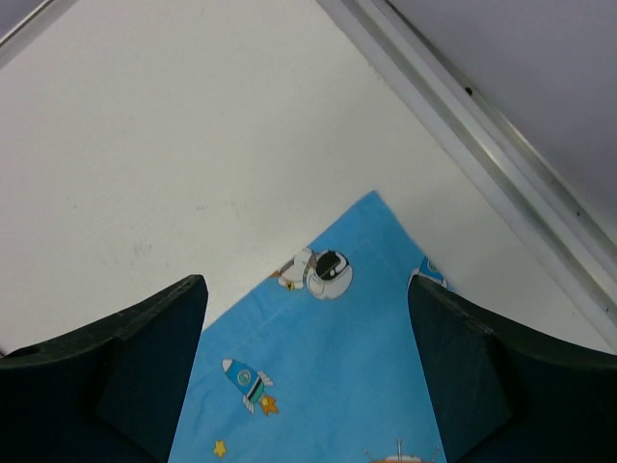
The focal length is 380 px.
**Question:** How far away from the viewer does the surface at <414, 239> sit?
**Answer:** Around 275 millimeters

**Question:** whether the surface at <198, 449> is farther from the viewer than the surface at <194, 299>
**Answer:** Yes

**Question:** The surface at <88, 15> or the surface at <139, 329>, farther from camera?
**Answer:** The surface at <88, 15>

**Question:** Compute the depth of the surface at <590, 170> in camera coordinates.
**Answer:** Around 265 millimeters

**Question:** Depth to the surface at <245, 288>, please.
**Answer:** Around 294 millimeters

**Question:** Judging from the image, how far is the surface at <198, 449> from the surface at <88, 15>?
**Answer:** Around 389 millimeters

